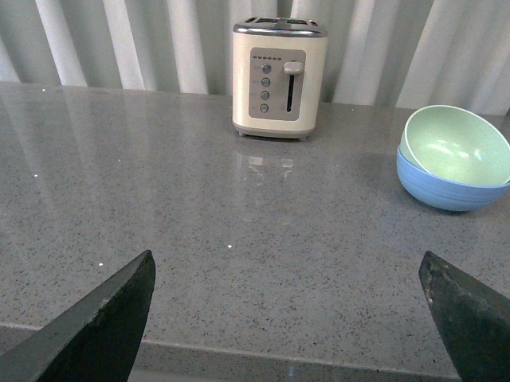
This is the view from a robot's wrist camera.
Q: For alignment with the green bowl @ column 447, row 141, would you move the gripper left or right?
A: Right
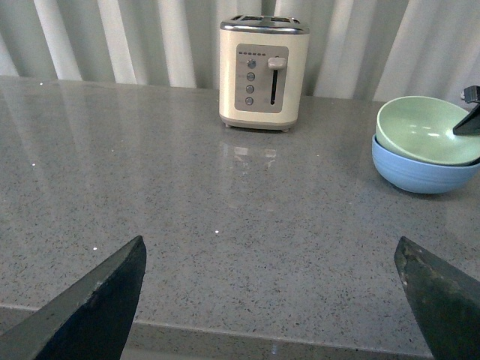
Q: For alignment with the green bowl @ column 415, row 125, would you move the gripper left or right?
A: Right
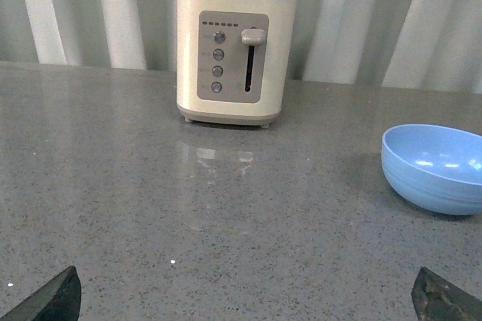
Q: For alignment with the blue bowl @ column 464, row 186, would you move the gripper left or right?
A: Right
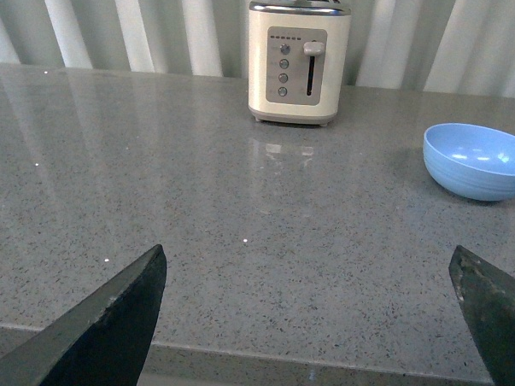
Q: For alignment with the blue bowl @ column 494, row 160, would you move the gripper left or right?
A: Right
